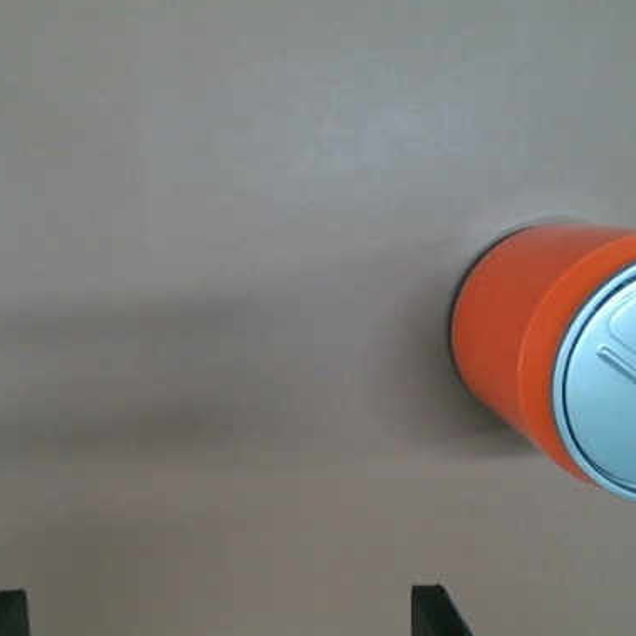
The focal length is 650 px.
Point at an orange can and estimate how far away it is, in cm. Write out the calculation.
Location: (635, 349)
Edge pixels: (624, 229), (624, 495)
Span in the image = 495 − 229 = 266 px
Actual span ≈ 17.1 cm
Distance from the camera = focal length × actual span / span in the image = 650 × 17.1 / 266 = 41.8 cm
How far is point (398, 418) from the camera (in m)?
0.612
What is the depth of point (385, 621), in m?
0.663
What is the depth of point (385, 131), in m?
0.552
